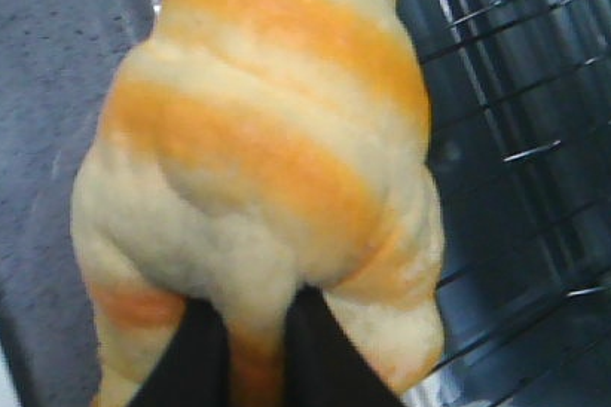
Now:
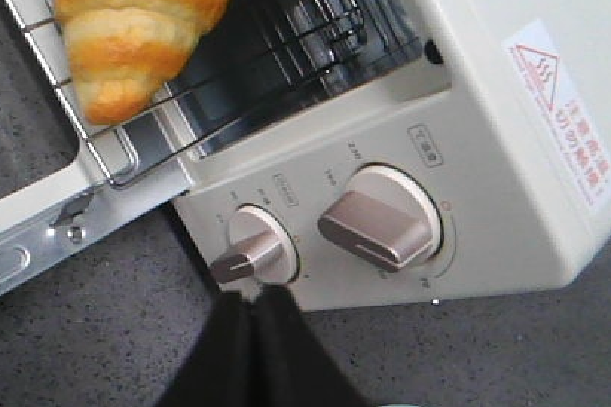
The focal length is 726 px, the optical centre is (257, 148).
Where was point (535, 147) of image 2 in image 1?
out of view
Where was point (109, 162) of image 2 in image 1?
hidden
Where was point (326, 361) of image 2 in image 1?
on the gripper
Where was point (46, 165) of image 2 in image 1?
hidden
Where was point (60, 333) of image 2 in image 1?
out of view
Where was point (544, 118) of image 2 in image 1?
out of view
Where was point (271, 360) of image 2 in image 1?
on the gripper
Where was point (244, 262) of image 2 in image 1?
out of view
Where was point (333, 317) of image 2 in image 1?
out of view
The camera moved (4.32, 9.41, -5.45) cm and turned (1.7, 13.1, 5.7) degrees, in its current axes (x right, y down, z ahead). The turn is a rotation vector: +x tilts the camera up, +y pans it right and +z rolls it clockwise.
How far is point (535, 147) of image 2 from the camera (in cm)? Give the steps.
In image 1: out of view, so can't triangulate
Estimated depth ~ 21.3 cm
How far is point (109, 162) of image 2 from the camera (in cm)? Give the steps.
In image 1: hidden, so can't triangulate
Estimated depth ~ 31.1 cm
